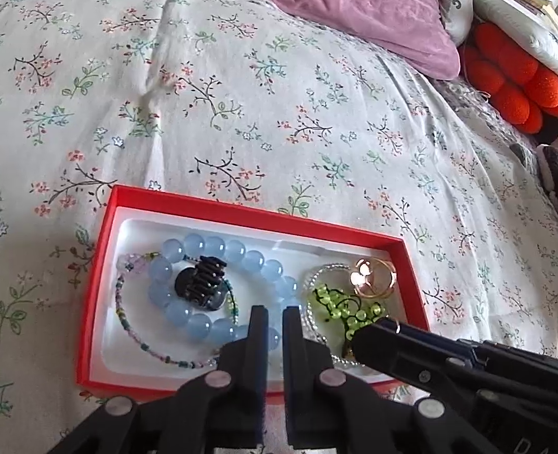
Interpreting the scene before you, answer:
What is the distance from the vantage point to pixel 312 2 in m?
0.446

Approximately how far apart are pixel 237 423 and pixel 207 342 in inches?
2.71

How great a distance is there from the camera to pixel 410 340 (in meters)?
0.117

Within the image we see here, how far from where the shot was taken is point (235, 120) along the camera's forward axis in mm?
263

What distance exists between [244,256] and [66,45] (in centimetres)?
25.8

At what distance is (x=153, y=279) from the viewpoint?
0.134m

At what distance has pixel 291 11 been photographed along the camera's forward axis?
0.454m

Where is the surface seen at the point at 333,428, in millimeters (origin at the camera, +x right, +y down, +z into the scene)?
(13, 46, 63)

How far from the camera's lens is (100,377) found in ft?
0.317

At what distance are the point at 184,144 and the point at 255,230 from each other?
10.3 cm

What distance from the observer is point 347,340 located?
15.9cm

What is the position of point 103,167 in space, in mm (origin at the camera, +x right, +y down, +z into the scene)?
(-116, -40, 188)

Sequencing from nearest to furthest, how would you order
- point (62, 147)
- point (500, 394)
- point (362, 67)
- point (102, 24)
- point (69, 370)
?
1. point (500, 394)
2. point (69, 370)
3. point (62, 147)
4. point (102, 24)
5. point (362, 67)

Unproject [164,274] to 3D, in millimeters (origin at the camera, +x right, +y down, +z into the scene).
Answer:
(-52, 21, 136)

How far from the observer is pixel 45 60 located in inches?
7.88

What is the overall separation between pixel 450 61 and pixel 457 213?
1.592ft

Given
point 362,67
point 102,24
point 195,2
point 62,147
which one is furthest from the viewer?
point 362,67

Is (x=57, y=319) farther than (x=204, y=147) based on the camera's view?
No

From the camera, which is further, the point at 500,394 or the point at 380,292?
the point at 380,292

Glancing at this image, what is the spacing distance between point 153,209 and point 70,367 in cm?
9.2

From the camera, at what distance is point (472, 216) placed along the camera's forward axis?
0.352 meters

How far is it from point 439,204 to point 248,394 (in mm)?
330
